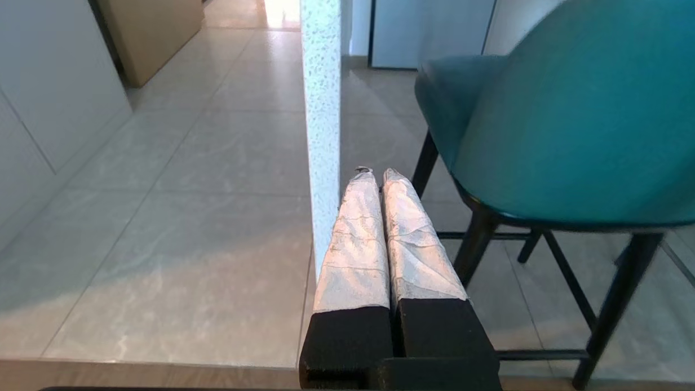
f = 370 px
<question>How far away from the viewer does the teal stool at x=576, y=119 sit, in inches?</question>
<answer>Estimated at 13.7 inches.</answer>
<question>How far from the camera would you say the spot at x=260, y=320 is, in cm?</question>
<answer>Somewhere near 95.8 centimetres.</answer>
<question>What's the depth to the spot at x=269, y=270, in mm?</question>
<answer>1088 millimetres from the camera.</answer>
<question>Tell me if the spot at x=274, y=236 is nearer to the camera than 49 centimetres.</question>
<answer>no</answer>
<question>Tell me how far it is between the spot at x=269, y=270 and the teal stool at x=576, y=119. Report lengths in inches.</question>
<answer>Estimated: 36.0 inches.</answer>
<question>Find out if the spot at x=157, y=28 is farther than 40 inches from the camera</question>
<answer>yes</answer>
